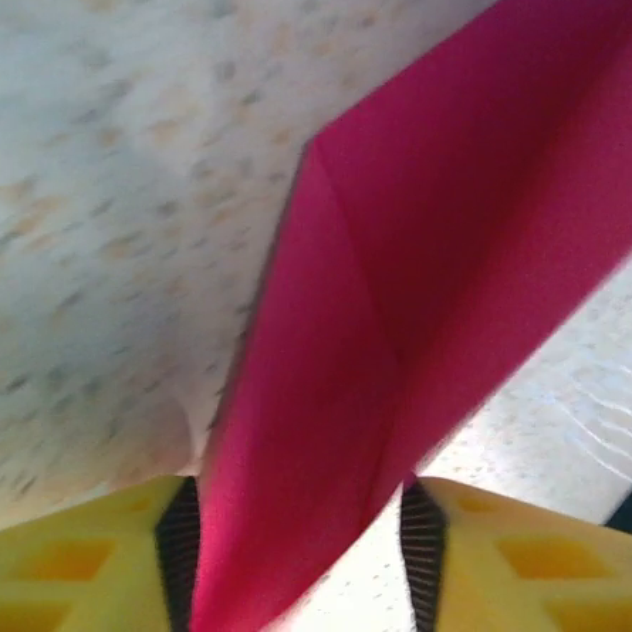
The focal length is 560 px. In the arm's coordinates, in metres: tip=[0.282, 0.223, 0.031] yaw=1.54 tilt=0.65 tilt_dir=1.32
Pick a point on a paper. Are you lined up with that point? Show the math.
Paper: at (476, 235)
Where the gripper would land, going straight down: (261, 457)
Error right in the image ~ 0.047 m
Error up in the image ~ 0.032 m
Image right, in the arm's axes = (cos(yaw), sin(yaw)) = (cos(1.54), sin(1.54)) = (0.031, 1.000)
Image up, in the arm's axes = (-sin(yaw), cos(yaw)) = (-1.000, 0.031)
Move = error right * image right + error up * image up = 0.047 * (0.031, 1.000) + 0.032 * (-1.000, 0.031) = (-0.031, 0.048) m
Goal = tip + move = (0.282, 0.223) + (-0.031, 0.048) = (0.251, 0.271) m
Distance to move = sqrt((-0.031)**2 + 0.048**2) = 0.057 m
Lined up (within 0.02 m)? 0.057 >= 0.02, so no
